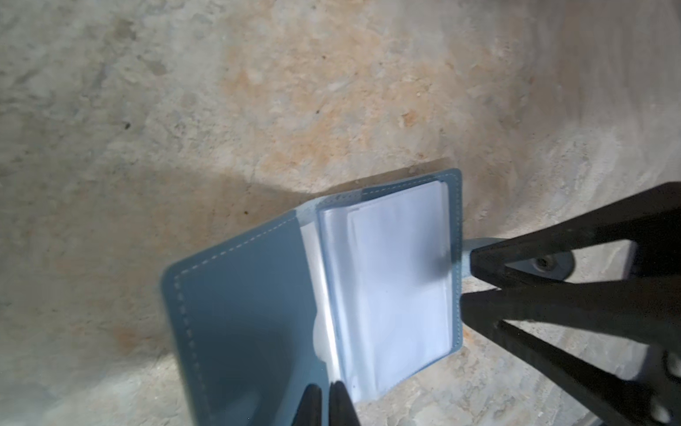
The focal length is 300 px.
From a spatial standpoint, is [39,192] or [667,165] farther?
[667,165]

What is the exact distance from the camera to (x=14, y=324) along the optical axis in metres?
0.092

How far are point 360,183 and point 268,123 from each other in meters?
0.050

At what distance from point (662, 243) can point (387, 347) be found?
0.115 m

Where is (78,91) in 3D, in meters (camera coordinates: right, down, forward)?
(-0.087, -0.038, 0.095)

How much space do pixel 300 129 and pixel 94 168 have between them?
7.6 cm

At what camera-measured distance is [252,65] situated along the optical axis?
0.388 ft

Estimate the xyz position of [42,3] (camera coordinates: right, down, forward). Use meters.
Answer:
(-0.093, -0.061, 0.090)

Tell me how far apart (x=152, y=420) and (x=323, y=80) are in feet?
0.498

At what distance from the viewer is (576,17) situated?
7.94 inches

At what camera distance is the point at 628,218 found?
0.388ft

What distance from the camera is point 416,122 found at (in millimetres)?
156

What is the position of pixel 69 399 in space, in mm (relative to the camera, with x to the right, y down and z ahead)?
(-101, 64, 100)

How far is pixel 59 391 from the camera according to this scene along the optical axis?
99 mm

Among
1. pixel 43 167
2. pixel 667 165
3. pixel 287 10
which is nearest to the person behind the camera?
pixel 43 167

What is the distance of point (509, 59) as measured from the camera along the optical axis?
0.592ft

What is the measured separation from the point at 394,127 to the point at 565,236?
0.086 metres

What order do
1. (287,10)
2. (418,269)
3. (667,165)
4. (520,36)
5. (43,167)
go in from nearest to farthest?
1. (43,167)
2. (287,10)
3. (418,269)
4. (520,36)
5. (667,165)

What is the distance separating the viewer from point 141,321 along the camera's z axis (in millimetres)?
108

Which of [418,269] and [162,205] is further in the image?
[418,269]

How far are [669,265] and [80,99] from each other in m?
0.220

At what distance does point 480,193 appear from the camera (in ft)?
0.598

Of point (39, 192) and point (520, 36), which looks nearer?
point (39, 192)
